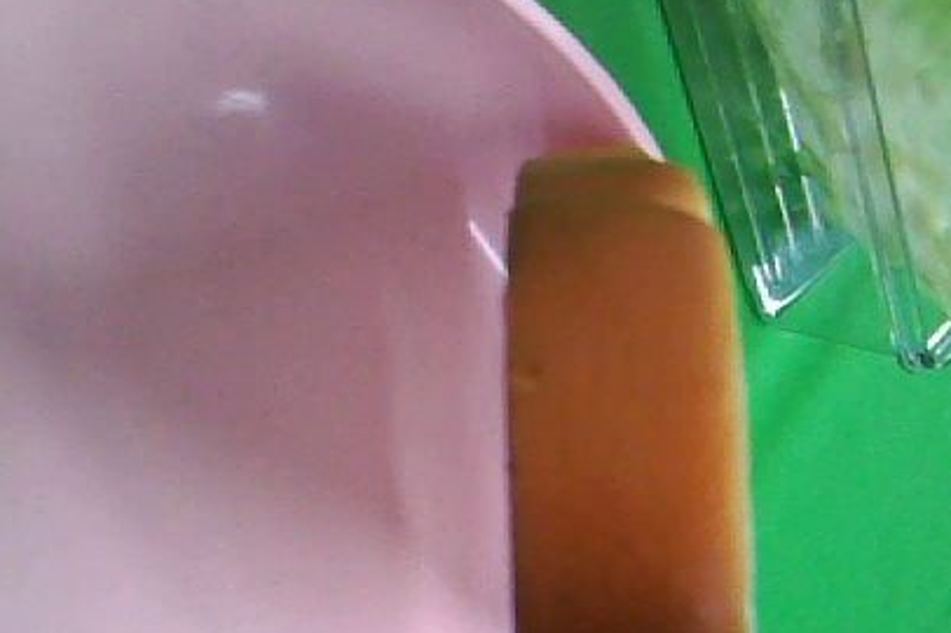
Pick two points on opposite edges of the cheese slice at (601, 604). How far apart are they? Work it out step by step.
Real size ≈ 1.7 cm
Opposite edges: (517, 606), (748, 602)
Apparent size = √((748 − 517)² + (606 − 602)²) = 231 px
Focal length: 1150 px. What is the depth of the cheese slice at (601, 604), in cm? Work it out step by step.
Depth = focal length × real size / apparent size = 1150 × 1.7 / 231 = 8.5 cm
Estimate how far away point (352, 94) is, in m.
0.184
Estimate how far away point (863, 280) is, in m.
0.269
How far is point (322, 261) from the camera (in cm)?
19.2
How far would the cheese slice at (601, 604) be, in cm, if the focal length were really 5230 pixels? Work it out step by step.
Depth = focal length × real size / apparent size = 5230 × 1.7 / 231 = 38.5 cm
